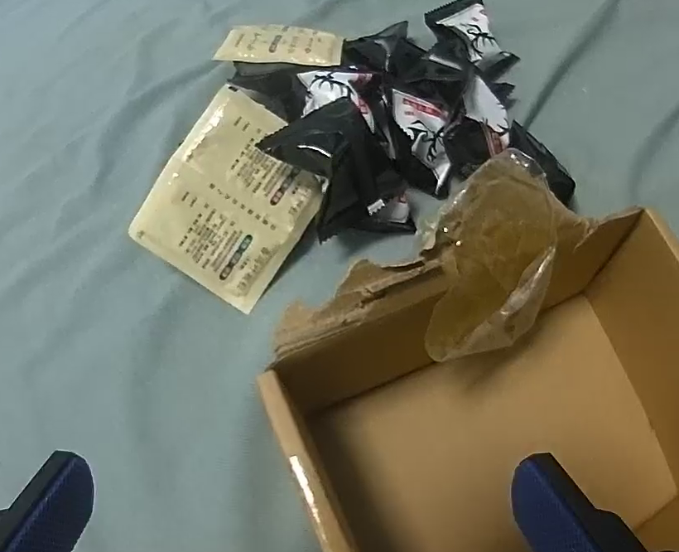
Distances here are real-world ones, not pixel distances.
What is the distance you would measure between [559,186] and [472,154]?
50 millimetres

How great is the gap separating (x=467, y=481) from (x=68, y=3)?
0.565 meters

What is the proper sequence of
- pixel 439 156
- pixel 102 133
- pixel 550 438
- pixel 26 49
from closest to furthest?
pixel 550 438
pixel 439 156
pixel 102 133
pixel 26 49

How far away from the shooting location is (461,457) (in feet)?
0.686

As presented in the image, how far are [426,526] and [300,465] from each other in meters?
0.085

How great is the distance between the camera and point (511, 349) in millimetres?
229

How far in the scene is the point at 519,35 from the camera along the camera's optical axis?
1.092 ft

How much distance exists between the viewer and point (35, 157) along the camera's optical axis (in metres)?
0.325

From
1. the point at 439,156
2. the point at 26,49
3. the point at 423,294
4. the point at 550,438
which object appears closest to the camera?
the point at 423,294

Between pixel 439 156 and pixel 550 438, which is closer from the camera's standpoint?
pixel 550 438

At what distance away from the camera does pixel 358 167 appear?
0.237 m

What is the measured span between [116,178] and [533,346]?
0.264 metres

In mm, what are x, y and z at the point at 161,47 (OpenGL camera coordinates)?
(-139, 185, -363)

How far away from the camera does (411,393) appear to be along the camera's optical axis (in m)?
0.224

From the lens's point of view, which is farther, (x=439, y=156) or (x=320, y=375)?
(x=439, y=156)

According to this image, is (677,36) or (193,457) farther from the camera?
(677,36)

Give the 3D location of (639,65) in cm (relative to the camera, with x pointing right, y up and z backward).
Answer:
(22.8, 16.1, -31.4)

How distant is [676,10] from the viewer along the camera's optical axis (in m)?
0.348

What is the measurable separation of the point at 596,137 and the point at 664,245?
0.132 meters

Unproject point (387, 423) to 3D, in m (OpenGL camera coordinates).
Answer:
(0.022, -0.065, -0.219)

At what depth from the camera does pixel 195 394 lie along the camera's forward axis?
9.20 inches

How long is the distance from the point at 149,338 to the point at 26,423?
8.7 cm

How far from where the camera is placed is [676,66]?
31.2 cm
